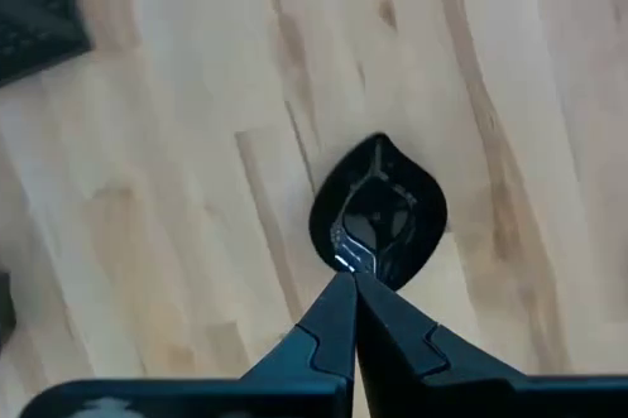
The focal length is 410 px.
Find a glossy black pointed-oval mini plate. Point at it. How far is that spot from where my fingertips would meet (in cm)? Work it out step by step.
Where the fingertips would meet: at (363, 295), depth ≈ 10.9 cm
Glossy black pointed-oval mini plate: at (379, 212), depth ≈ 27.1 cm
Forward = object depth - fingertip depth = 27.1 - 10.9 = 16.2 cm
Right of the fingertips ≈ 2.7 cm
Down from the fingertips ≈ -2.7 cm
Total distance = sqrt(forward^2 + right^2 + down^2) = sqrt(16.2^2 + 2.7^2 + (-2.7)^2) = 16.6 cm
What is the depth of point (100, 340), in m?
0.337
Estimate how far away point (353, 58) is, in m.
0.282
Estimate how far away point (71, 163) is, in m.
0.316
